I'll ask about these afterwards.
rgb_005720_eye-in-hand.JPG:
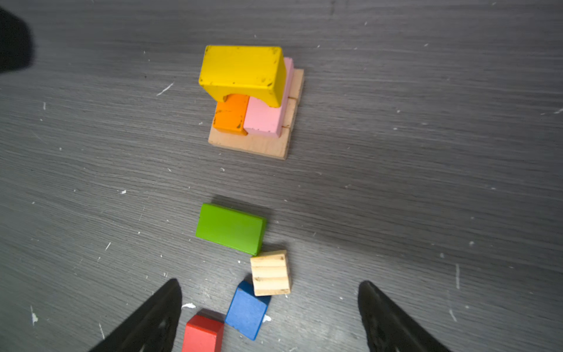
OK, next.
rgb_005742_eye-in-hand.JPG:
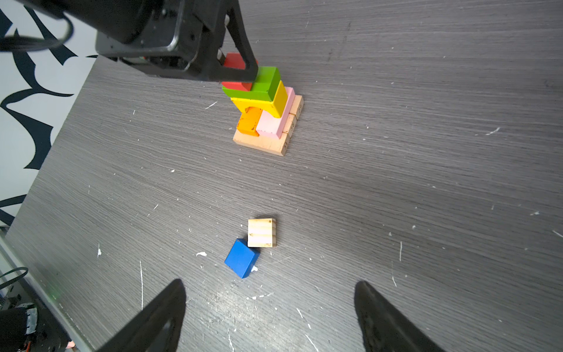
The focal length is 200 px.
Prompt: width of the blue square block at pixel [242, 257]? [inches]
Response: It measures about 1.2 inches.

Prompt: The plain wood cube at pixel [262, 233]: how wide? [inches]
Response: 1.3 inches or so.

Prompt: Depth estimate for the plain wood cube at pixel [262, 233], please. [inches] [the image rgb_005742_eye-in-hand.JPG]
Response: Roughly 8.7 inches.

